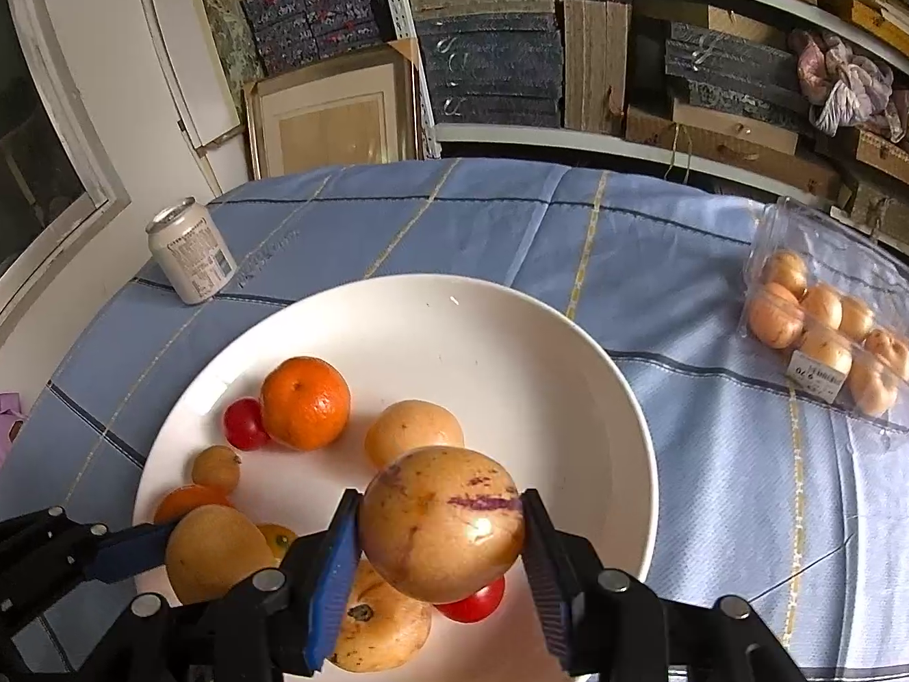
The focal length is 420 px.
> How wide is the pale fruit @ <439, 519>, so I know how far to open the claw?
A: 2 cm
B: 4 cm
B
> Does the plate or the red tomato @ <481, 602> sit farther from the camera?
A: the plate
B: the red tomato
A
